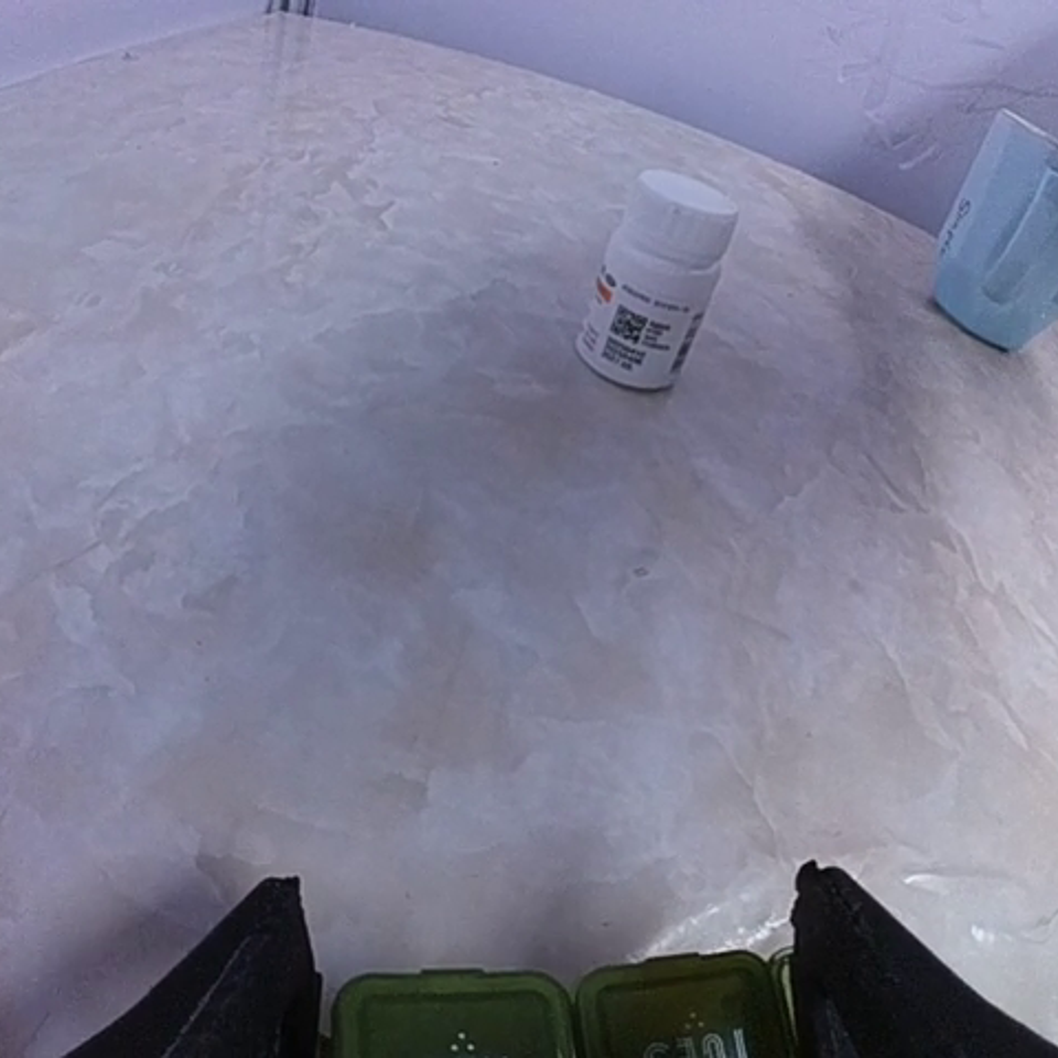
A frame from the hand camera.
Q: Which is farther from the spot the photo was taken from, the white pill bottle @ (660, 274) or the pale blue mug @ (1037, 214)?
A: The pale blue mug.
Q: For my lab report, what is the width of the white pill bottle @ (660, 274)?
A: 31 millimetres.
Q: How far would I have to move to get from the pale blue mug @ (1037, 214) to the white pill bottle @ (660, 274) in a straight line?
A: 226 millimetres.
